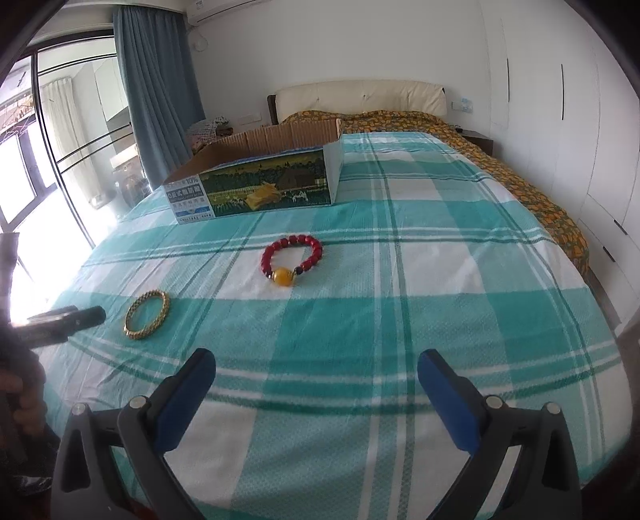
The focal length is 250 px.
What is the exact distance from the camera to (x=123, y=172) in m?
1.908

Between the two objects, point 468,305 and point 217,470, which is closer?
point 217,470

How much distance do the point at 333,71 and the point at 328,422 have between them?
8.625 feet

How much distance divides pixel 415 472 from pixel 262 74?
110.55 inches

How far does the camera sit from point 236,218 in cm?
34.7

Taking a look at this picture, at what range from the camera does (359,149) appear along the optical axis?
0.526m

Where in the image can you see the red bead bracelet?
[294, 257]

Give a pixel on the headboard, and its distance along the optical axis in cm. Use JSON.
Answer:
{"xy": [359, 97], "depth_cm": 179.3}

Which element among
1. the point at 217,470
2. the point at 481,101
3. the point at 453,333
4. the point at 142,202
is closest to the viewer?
the point at 217,470

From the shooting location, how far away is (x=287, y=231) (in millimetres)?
294

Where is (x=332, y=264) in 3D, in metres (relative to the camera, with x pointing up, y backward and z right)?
(0.012, -0.237, 0.016)

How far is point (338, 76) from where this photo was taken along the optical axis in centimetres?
178.5

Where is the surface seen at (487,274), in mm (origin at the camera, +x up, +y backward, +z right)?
(2, -192, 164)

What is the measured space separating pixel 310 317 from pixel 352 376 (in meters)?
0.061

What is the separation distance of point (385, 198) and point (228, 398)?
0.304 meters

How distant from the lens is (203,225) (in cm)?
35.4

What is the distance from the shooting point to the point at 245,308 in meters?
0.212

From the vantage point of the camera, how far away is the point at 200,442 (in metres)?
0.125

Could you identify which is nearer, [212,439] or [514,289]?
[212,439]
